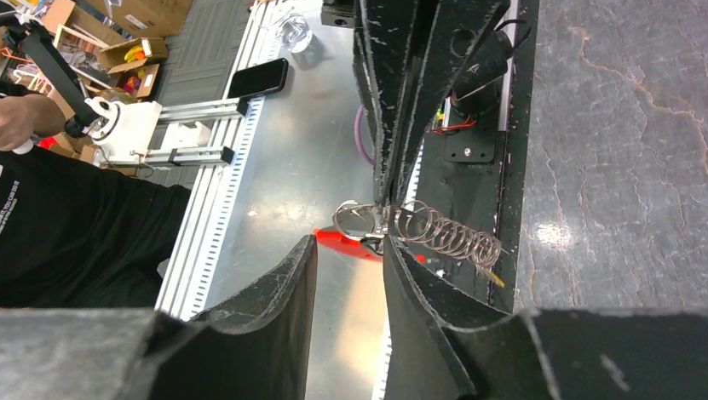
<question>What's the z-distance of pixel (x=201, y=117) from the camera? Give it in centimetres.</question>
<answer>80.2 centimetres.</answer>
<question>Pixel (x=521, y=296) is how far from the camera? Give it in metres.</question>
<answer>0.437 metres.</answer>
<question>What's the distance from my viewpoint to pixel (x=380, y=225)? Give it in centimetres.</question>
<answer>18.4 centimetres.</answer>
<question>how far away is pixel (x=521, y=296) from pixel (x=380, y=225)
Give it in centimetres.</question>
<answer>33.1 centimetres.</answer>
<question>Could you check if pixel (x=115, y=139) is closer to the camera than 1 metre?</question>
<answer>Yep.</answer>
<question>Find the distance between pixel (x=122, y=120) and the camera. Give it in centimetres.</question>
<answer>81.2 centimetres.</answer>
